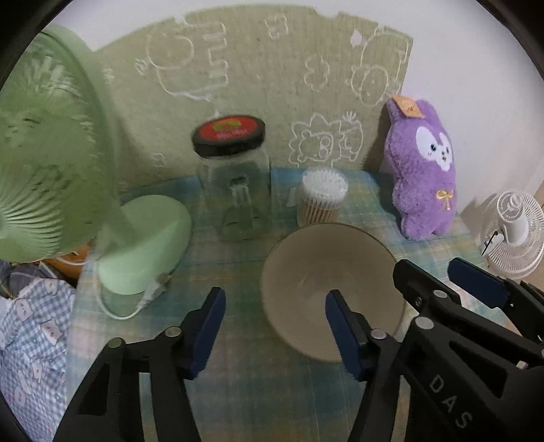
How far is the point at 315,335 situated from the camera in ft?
0.489

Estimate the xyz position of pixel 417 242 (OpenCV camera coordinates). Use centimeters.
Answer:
(21.7, 0.9, 26.5)

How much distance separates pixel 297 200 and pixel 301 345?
6.83 inches

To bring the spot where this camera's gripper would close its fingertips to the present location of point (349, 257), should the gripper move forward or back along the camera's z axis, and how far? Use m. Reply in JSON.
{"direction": "forward", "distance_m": 0.063}

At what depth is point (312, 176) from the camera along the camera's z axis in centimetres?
23.3

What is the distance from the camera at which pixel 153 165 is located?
29.9 centimetres

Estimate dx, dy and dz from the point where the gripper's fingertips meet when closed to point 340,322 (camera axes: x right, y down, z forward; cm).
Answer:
(3.1, 0.5, -4.1)

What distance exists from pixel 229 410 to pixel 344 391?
4.50 inches

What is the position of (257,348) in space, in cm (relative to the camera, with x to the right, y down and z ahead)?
(-1.7, 11.2, 18.9)

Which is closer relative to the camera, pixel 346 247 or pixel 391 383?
pixel 391 383

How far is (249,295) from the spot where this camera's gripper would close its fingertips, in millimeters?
102

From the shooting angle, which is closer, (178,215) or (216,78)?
(216,78)

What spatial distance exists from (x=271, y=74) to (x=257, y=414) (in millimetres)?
388

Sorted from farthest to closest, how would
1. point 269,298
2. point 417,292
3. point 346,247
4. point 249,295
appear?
point 249,295, point 346,247, point 269,298, point 417,292

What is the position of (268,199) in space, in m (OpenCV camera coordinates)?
(-0.006, -0.040, 0.222)

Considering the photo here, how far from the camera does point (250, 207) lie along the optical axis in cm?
20.5

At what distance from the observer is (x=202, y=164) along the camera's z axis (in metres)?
0.178

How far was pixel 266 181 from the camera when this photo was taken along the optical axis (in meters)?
0.200

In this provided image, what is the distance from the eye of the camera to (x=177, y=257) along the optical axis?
0.807 ft

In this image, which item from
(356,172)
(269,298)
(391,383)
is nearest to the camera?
(391,383)

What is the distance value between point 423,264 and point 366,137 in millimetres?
221

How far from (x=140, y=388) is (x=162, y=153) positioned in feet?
1.092

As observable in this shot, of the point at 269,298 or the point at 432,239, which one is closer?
the point at 269,298

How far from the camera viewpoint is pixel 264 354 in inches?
7.29

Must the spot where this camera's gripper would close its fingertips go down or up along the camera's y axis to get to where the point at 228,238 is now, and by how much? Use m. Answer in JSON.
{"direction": "up", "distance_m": 0.033}

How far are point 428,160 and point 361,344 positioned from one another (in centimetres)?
27.0

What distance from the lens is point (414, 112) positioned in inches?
8.28
